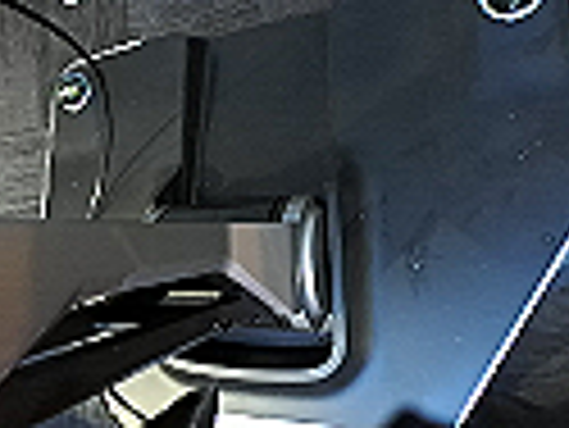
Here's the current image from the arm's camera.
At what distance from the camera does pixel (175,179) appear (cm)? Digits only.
48.8
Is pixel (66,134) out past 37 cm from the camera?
Yep.
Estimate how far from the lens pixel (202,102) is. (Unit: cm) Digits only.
52.6
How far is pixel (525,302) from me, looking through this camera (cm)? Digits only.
34.1
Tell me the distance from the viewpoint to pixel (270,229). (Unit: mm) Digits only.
292
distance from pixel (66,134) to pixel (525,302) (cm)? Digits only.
59.6
